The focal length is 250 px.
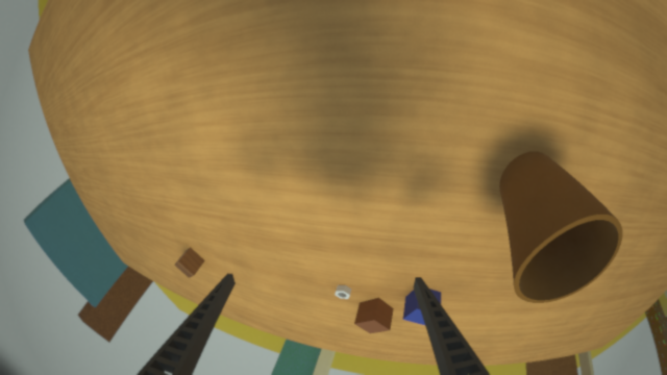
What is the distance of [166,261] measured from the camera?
0.41 metres

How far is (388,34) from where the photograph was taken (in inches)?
4.67

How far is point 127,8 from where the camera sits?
13.4 centimetres

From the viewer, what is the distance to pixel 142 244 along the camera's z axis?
0.41 m

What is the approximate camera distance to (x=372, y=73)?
0.440ft

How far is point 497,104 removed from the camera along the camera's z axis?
0.12 metres

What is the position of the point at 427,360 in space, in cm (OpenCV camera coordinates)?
(17.4, 32.0, 36.0)

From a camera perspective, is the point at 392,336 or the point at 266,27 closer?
the point at 266,27

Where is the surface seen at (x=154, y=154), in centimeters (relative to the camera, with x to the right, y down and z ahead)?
(-20.2, -3.7, 23.1)

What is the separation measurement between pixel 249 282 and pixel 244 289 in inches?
1.31

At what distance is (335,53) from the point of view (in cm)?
13.3

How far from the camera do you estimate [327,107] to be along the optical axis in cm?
15.4

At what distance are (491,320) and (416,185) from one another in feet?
0.77

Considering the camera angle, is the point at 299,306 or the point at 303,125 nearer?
the point at 303,125

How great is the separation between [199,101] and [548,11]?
0.25 meters

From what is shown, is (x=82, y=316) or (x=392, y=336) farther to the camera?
(x=82, y=316)

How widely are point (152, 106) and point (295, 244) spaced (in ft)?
0.66
